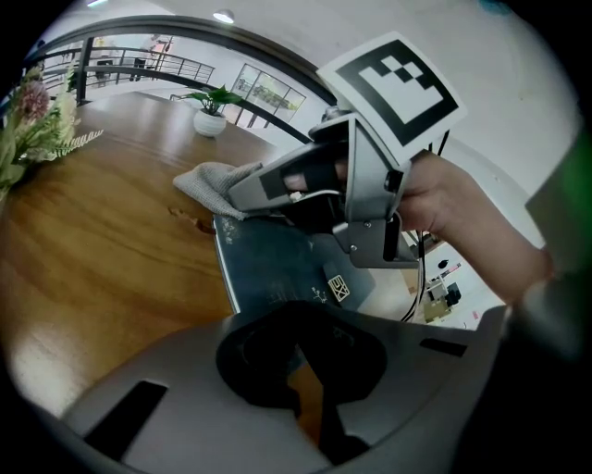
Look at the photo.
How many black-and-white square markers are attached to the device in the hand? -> There is one black-and-white square marker.
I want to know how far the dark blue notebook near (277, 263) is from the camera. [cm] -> 12.5 cm
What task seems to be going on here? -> Wiping a book with a cloth
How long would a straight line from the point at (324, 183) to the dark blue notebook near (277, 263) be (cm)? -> 7.9 cm
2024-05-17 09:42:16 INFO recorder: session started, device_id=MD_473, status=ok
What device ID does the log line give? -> The device ID in the log line is MD_473.
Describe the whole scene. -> A hand-held gripper with a printed marker on it holds a grey cloth over a dark blue book at the edge of a wooden table. A plant in a white pot and some flowers are also on the table. Behind it are dark railings, a window and a bright interior.
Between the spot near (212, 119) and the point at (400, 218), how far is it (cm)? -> 30.7 cm
